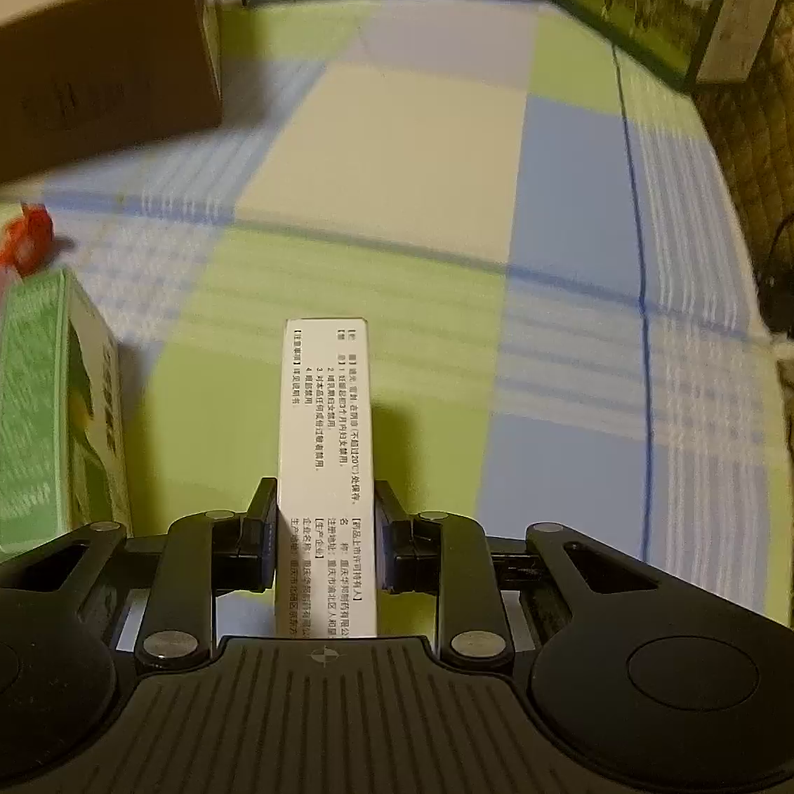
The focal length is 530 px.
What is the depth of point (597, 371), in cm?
20.9
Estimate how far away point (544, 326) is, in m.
0.222
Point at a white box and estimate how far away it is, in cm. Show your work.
Position in the image: (326, 526)
Edges: (279, 478), (372, 478)
Apparent size = 372 - 279 = 93 px
True size ≈ 2.3 cm
Distance = focal length * true size / apparent size = 530 * 2.3 / 93 = 13.1 cm
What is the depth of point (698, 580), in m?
0.157
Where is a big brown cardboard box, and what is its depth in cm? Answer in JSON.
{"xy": [88, 47], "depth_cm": 23.2}
